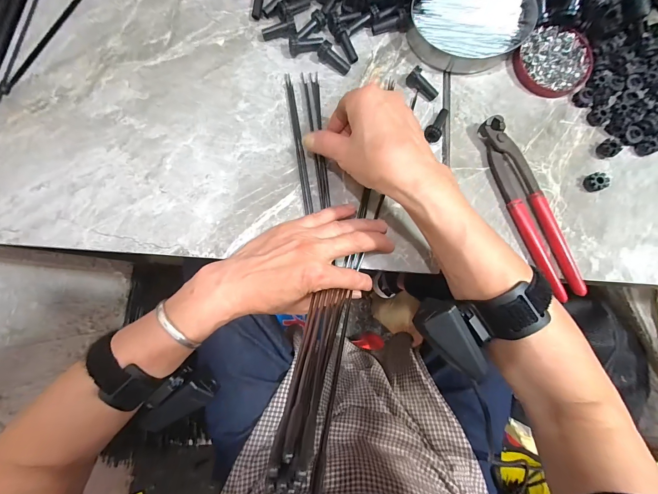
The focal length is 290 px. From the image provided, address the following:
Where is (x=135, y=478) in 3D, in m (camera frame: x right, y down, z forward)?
(-0.594, 0.709, 0.881)

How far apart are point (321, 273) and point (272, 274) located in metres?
0.04

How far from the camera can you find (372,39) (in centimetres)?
34.0

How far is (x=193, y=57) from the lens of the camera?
0.33m

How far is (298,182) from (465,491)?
445 millimetres

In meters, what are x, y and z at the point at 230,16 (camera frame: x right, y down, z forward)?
(-0.111, -0.260, 0.336)

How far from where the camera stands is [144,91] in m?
0.32

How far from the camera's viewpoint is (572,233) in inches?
12.49

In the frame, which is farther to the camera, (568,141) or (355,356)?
(355,356)

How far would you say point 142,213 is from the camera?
299mm

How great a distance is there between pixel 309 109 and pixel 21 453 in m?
0.38

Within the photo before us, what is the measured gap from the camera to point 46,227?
0.29 metres

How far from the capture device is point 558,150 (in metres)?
0.33

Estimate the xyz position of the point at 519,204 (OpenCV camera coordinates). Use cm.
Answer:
(19.8, -4.4, 30.8)

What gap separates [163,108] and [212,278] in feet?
0.65

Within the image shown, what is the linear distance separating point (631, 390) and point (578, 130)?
41.8cm

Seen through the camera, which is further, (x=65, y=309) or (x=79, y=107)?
(x=65, y=309)

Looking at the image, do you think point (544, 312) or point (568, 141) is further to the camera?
point (568, 141)

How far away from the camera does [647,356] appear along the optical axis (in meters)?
0.48

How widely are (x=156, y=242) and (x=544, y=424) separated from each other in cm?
37.7

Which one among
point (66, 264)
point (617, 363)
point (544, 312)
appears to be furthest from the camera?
point (66, 264)

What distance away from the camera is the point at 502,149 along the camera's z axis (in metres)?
0.31

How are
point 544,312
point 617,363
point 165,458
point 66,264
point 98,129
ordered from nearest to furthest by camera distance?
point 544,312, point 98,129, point 617,363, point 66,264, point 165,458
